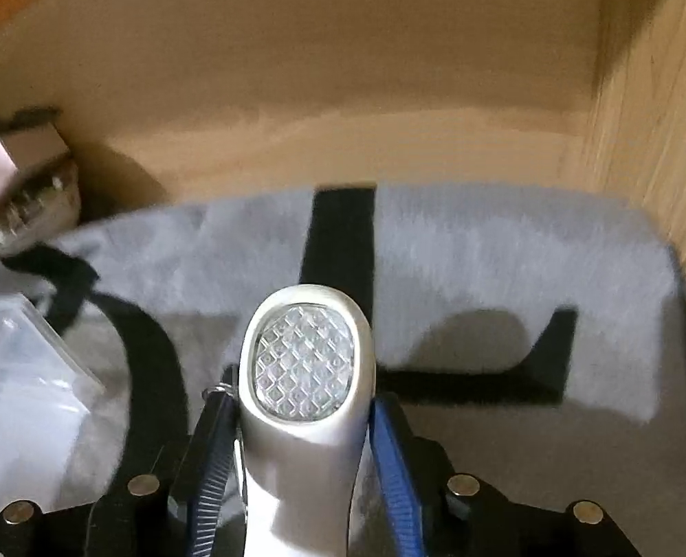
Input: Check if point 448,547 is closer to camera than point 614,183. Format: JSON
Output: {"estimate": true}
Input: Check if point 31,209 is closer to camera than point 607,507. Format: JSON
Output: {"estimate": false}
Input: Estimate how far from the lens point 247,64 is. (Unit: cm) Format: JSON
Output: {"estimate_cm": 27}
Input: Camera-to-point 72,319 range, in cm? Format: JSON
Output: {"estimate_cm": 24}
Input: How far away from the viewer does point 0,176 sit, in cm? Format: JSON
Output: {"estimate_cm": 25}
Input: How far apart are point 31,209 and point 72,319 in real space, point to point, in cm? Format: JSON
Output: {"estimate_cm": 11}
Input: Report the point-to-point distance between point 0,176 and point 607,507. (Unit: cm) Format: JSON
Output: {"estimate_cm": 43}
